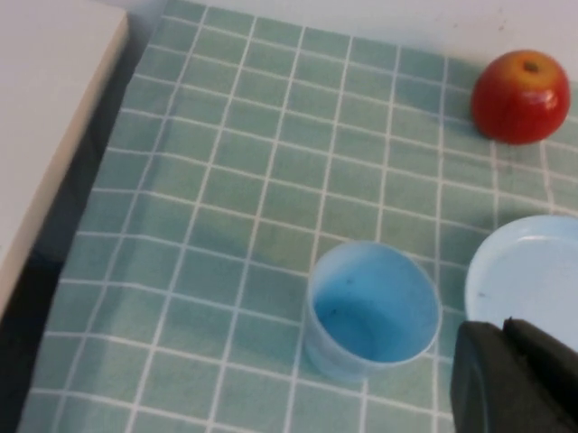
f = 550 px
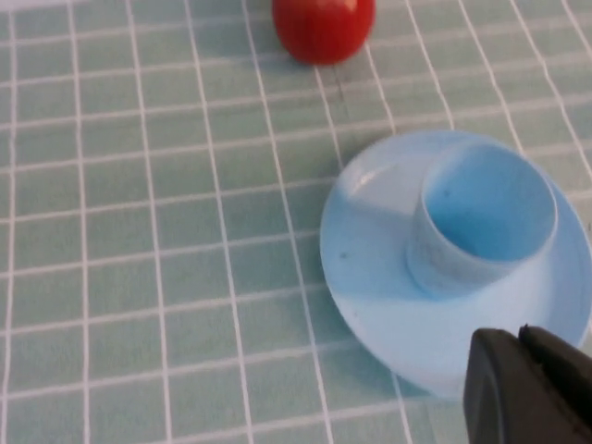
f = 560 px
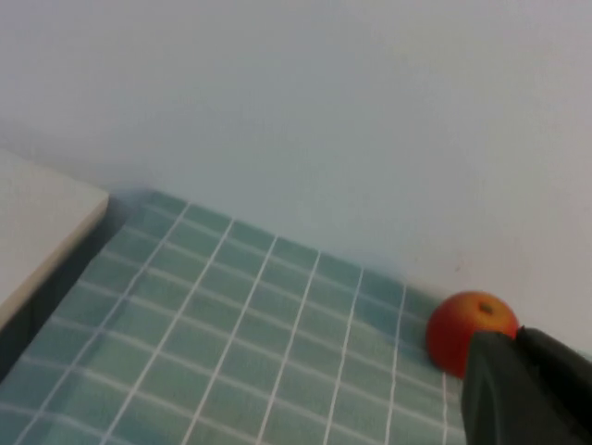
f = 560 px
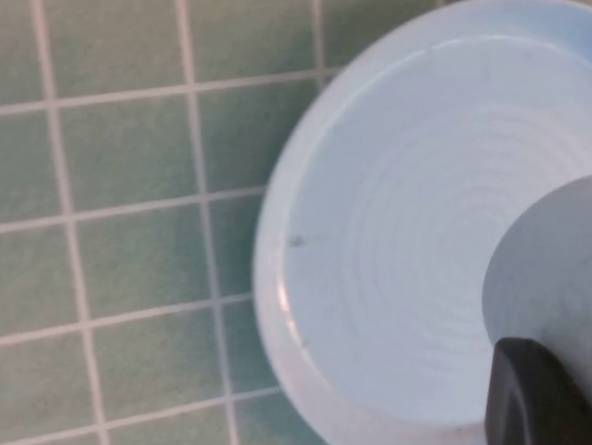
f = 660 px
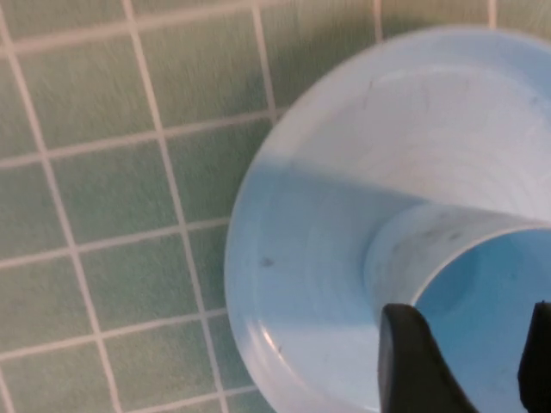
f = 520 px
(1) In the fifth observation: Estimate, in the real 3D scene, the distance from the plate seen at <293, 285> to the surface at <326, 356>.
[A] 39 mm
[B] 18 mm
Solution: A
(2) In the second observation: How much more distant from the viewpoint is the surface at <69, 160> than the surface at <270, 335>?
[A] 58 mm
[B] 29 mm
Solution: A
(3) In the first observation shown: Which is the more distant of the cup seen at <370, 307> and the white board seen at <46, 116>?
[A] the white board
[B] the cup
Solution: A
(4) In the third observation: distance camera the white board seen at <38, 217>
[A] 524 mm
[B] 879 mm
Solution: A
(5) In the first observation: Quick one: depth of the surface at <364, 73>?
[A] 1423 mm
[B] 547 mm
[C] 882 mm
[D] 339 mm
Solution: B
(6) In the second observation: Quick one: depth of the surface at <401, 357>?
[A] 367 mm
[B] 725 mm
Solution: A
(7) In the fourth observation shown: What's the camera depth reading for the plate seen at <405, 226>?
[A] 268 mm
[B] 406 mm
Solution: A
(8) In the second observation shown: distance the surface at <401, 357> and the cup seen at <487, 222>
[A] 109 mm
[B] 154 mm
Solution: A
